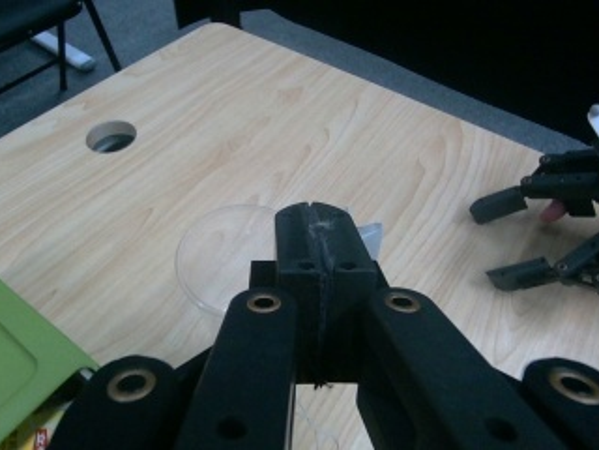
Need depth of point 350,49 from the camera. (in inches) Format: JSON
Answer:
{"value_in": 62.5}
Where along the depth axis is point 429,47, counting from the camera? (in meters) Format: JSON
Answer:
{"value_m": 1.460}
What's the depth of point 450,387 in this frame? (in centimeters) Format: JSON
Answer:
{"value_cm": 5.6}
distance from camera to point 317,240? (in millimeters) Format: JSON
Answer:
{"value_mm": 96}
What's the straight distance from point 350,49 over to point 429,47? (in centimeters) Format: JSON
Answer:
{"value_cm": 29.4}
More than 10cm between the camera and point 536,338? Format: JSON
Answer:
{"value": true}
